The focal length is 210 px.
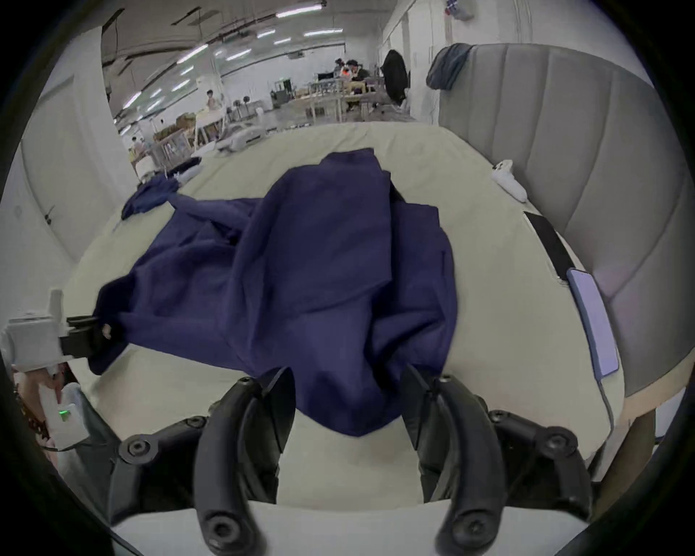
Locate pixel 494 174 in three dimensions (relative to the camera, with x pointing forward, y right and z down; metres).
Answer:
(0.343, 0.327, -0.233)

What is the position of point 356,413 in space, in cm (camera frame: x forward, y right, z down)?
(12.6, 0.6, 9.5)

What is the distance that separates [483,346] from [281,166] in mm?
513

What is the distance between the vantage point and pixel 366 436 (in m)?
0.12

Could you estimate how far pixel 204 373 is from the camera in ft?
0.52

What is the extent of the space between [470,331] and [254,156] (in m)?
0.70

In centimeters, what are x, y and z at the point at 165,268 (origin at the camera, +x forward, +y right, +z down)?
(19.7, -23.3, -1.4)

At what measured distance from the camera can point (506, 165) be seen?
0.31 m

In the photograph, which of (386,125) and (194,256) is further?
(386,125)

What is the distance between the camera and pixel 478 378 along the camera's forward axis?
139 mm

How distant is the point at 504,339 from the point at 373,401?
138 millimetres

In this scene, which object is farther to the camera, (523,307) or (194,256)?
(194,256)

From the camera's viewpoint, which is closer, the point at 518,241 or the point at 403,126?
the point at 518,241

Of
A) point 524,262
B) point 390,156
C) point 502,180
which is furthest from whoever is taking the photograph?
point 390,156

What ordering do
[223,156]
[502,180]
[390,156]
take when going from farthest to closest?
[223,156]
[390,156]
[502,180]

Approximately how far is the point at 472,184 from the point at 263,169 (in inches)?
18.57

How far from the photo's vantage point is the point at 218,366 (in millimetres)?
163

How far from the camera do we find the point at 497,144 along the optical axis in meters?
0.36

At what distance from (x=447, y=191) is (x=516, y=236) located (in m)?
0.14

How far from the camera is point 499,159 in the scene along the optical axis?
37.7cm

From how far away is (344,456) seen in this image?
116 millimetres

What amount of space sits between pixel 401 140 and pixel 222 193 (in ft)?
1.66

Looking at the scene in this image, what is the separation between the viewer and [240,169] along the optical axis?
468mm
